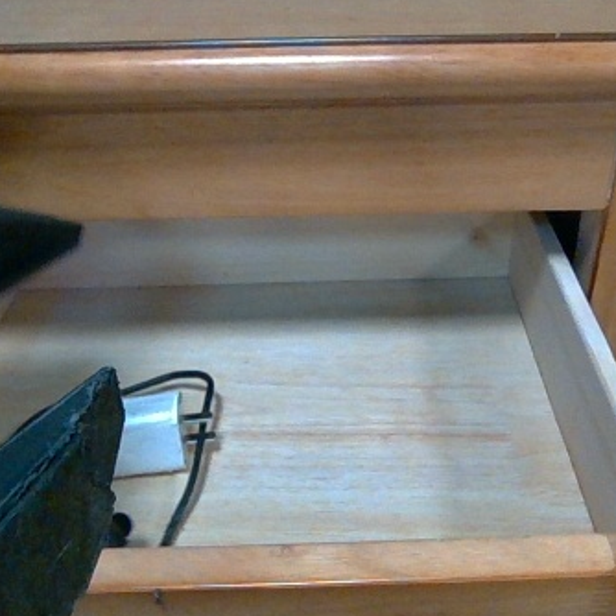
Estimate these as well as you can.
<question>Need the left-right offset of the drawer at column 580, row 382 wrt the fingertips.
[A] right by 103 millimetres
[B] left by 103 millimetres</question>
<answer>A</answer>
<question>So how far away from us is the drawer at column 580, row 382 in this picture?
[A] 176 millimetres
[B] 720 millimetres
[C] 87 millimetres
[D] 356 millimetres</question>
<answer>D</answer>
